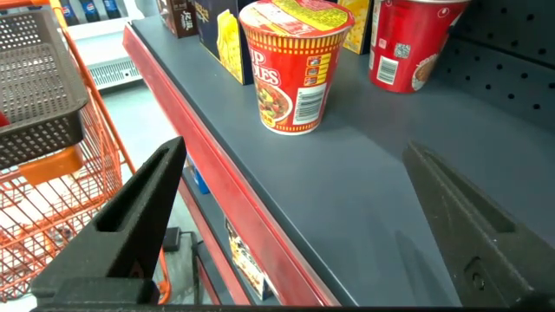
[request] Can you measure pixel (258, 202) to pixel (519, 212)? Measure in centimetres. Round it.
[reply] Around 21 centimetres, point to point.
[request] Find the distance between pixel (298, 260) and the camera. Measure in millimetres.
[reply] I'd say 199 millimetres.
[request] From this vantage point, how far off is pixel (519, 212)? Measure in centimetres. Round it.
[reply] 23 centimetres.
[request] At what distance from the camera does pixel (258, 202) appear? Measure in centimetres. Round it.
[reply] I'd estimate 24 centimetres.
